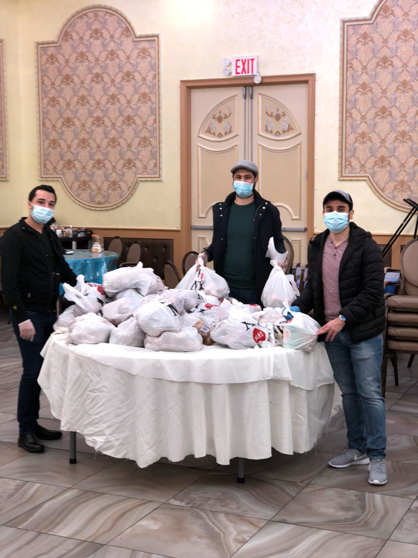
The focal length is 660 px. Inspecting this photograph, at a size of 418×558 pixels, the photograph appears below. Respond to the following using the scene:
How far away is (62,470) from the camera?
3.22 metres

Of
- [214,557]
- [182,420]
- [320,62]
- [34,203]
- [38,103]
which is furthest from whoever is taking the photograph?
[38,103]

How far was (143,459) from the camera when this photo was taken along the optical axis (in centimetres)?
287

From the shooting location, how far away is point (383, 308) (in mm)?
3041

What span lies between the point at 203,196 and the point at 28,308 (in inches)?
178

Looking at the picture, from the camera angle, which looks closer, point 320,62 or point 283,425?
point 283,425

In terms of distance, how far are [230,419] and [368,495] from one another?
71 centimetres

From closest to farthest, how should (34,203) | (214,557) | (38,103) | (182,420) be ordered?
(214,557)
(182,420)
(34,203)
(38,103)

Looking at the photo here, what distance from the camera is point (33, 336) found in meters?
3.30

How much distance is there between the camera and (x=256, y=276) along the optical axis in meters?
3.76

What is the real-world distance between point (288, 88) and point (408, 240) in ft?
6.76

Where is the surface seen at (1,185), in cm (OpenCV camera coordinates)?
(-251, -113, 803)

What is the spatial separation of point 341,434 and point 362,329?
101 centimetres

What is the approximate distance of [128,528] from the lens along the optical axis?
262cm

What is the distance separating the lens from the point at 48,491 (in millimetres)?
2971

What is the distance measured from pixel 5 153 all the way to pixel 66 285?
17.2ft

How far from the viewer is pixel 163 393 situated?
112 inches

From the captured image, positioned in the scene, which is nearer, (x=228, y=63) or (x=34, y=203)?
(x=34, y=203)

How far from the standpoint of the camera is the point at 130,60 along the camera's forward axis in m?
7.68

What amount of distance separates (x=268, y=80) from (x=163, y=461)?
4960mm

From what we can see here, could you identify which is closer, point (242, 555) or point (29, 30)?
point (242, 555)

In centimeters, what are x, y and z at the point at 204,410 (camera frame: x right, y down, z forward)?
(-2, 56, 285)

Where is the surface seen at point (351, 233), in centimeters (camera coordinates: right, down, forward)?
(66, -21, 306)
